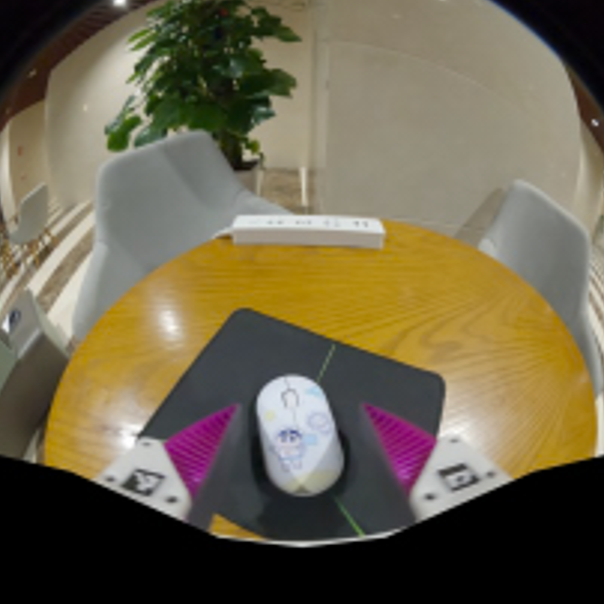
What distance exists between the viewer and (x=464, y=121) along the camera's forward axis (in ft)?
1.88

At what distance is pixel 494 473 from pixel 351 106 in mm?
832

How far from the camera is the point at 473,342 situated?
0.866 ft

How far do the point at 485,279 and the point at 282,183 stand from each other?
291.7 cm

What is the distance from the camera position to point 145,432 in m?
0.18

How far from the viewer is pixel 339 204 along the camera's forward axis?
2.749ft

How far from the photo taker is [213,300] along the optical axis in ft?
1.01

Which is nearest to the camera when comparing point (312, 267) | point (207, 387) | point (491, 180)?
point (207, 387)

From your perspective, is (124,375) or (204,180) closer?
(124,375)

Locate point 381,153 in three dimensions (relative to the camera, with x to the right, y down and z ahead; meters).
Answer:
(0.248, -0.469, 0.703)

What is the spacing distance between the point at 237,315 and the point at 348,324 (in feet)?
0.41

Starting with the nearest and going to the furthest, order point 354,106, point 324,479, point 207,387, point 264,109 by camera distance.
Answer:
point 324,479 → point 207,387 → point 354,106 → point 264,109

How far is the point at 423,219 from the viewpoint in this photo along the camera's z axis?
87.5 centimetres

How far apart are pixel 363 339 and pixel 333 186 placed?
0.67 m

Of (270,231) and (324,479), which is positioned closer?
(324,479)

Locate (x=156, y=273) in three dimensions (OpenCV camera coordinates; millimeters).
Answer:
(-218, -44, 350)

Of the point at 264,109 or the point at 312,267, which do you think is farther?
the point at 264,109

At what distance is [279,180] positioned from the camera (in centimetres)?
294.5

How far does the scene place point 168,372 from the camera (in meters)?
0.24

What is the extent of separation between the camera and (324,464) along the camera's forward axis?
158 millimetres

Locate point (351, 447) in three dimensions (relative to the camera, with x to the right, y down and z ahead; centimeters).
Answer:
(4.0, 11.8, 18.8)

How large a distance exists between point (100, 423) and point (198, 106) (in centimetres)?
131.9

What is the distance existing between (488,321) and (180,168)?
1.00m
